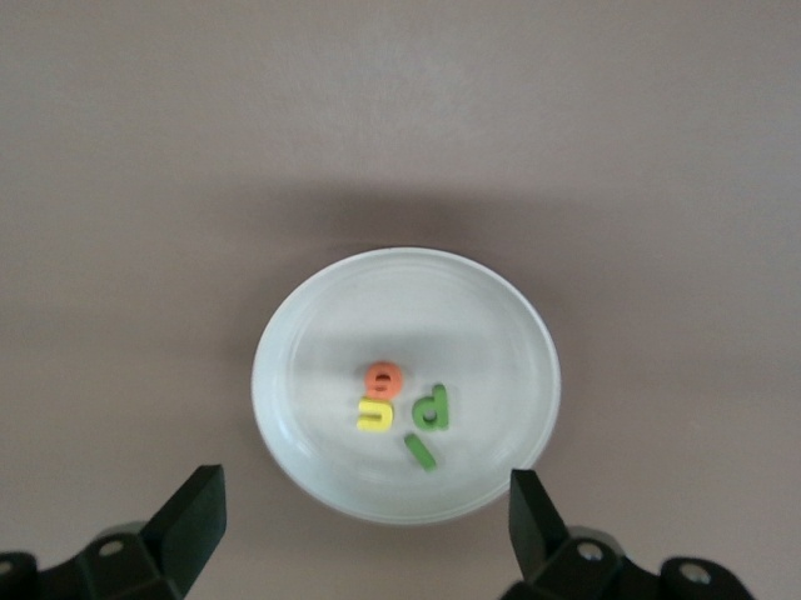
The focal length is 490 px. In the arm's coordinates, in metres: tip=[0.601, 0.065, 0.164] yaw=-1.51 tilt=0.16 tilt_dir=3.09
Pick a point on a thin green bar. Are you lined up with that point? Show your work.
Thin green bar: pixel (418, 453)
Where the gripper would land: (388, 325)
Error right in the image ~ 0.019 m
Error up in the image ~ -0.095 m
Image right, in the arm's axes = (cos(yaw), sin(yaw)) = (cos(-1.51), sin(-1.51)) = (0.061, -0.998)
Image up, in the arm's axes = (-sin(yaw), cos(yaw)) = (0.998, 0.061)
Move = error right * image right + error up * image up = 0.019 * (0.061, -0.998) + (-0.095) * (0.998, 0.061) = (-0.094, -0.025) m
Target = tip + move = (0.601, 0.065) + (-0.094, -0.025) = (0.507, 0.040) m
Length of the move = sqrt((-0.094)**2 + (-0.025)**2) = 0.097 m
Lined up (within 0.02 m)? 0.097 >= 0.02, so no
